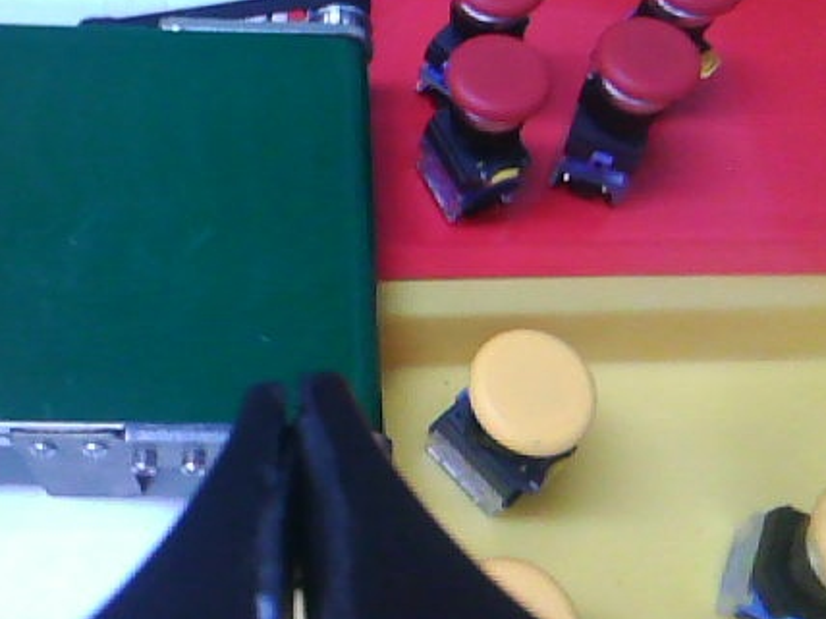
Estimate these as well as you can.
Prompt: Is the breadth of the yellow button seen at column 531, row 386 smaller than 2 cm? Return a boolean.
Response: false

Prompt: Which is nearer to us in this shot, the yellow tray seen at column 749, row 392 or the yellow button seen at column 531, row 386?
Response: The yellow button.

